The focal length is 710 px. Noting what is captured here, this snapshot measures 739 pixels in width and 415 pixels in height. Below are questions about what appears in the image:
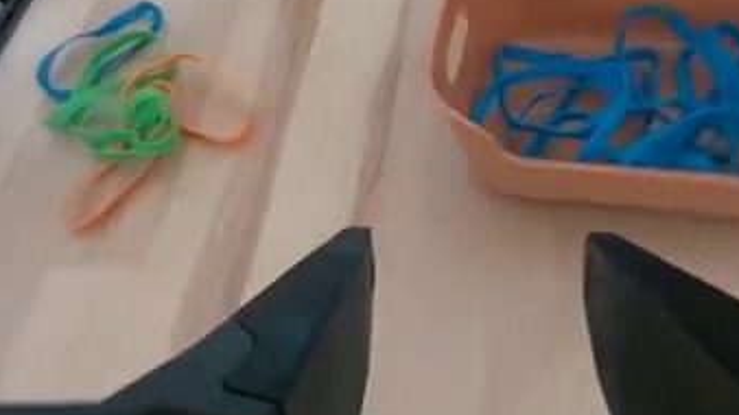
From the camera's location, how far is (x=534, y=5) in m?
0.292

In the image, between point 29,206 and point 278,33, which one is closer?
point 29,206

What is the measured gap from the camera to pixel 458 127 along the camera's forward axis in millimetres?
231

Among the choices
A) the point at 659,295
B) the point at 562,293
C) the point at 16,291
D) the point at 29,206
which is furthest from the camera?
the point at 29,206

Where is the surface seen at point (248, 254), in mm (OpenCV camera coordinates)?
(-48, 18, 290)

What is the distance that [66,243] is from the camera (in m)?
0.315

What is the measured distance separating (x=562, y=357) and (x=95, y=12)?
0.314 m

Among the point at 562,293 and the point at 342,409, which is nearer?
the point at 342,409

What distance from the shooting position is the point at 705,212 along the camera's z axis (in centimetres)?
23.9

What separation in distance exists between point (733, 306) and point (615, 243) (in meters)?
0.023

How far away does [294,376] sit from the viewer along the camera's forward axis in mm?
64

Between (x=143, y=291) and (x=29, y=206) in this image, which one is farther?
(x=29, y=206)

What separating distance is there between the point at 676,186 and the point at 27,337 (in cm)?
25.2

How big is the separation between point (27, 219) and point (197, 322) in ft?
0.351

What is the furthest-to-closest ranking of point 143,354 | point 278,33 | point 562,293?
point 278,33 → point 143,354 → point 562,293

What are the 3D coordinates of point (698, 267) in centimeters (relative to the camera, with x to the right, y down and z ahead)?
(11.5, 2.1, 24.3)

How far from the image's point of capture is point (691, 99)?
259 millimetres

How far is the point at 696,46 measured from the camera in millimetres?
270

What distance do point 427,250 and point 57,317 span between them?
0.495ft

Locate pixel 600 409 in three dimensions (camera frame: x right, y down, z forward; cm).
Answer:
(7.4, 6.4, 22.8)

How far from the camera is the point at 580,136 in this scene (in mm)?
262

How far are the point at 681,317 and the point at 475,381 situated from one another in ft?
0.566

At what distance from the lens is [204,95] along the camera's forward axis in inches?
13.53
